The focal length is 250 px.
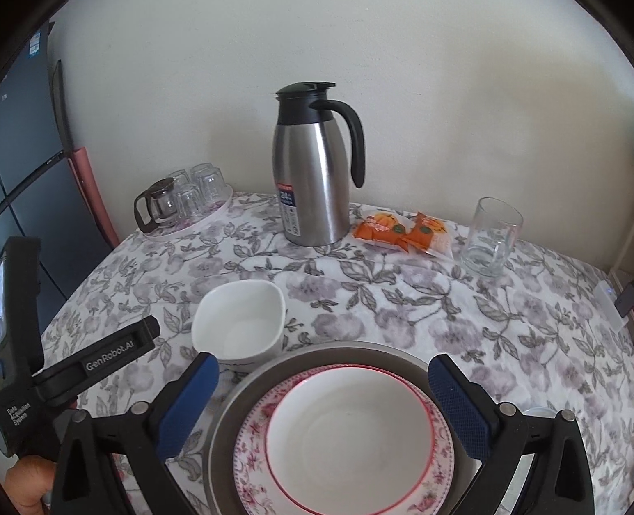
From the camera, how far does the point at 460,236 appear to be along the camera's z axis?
435 millimetres

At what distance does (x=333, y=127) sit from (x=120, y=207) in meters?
1.285

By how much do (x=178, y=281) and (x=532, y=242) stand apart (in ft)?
2.516

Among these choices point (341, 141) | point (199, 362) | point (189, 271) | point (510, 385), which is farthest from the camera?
point (189, 271)

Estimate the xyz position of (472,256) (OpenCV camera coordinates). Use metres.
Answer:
(0.247, -0.006, 0.349)

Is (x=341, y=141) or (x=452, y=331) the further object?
(x=341, y=141)

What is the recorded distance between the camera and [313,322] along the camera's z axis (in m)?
0.323

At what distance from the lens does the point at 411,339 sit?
286 millimetres

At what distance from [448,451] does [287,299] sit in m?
0.282

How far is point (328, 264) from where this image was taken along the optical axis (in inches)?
15.46

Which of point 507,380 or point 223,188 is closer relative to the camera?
point 507,380

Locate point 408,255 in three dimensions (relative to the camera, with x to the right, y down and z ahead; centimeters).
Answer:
(15.3, -0.6, 40.2)

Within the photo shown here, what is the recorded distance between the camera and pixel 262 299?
312 mm

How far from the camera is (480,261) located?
33.2 centimetres

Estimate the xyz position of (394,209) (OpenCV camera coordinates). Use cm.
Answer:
(17.9, -11.3, 55.6)

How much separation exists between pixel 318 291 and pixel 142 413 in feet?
1.011

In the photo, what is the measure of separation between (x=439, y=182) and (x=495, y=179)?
128 mm

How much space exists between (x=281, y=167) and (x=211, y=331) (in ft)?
0.864

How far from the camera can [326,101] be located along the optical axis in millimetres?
313

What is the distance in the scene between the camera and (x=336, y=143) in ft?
1.195

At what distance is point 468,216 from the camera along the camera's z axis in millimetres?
487

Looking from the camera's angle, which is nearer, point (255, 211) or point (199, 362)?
point (199, 362)

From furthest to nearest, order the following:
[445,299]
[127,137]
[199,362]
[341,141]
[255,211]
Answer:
[127,137] → [255,211] → [341,141] → [445,299] → [199,362]
